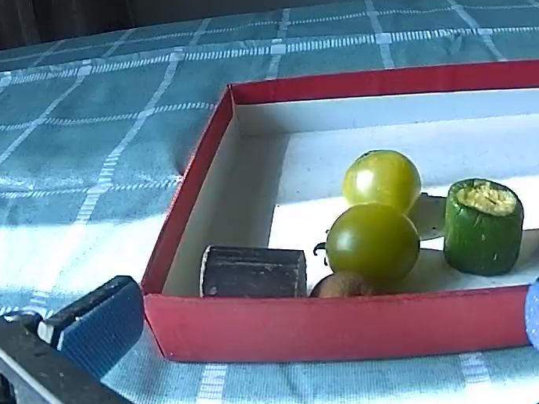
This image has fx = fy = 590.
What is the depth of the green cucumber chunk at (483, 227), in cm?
24.2
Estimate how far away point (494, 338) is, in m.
0.187
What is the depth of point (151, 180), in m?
0.317
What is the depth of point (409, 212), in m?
0.267
